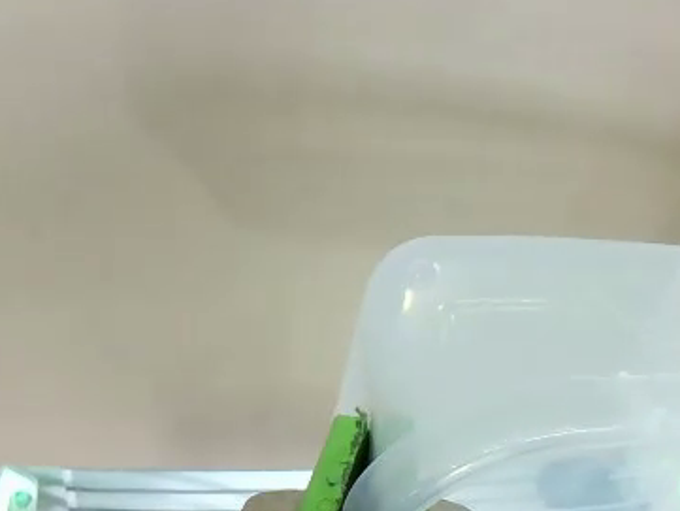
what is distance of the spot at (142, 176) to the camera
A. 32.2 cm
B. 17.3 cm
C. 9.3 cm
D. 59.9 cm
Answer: A
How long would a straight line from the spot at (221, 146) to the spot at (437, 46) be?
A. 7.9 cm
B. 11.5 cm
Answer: B
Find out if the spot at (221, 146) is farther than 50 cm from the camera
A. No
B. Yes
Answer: A
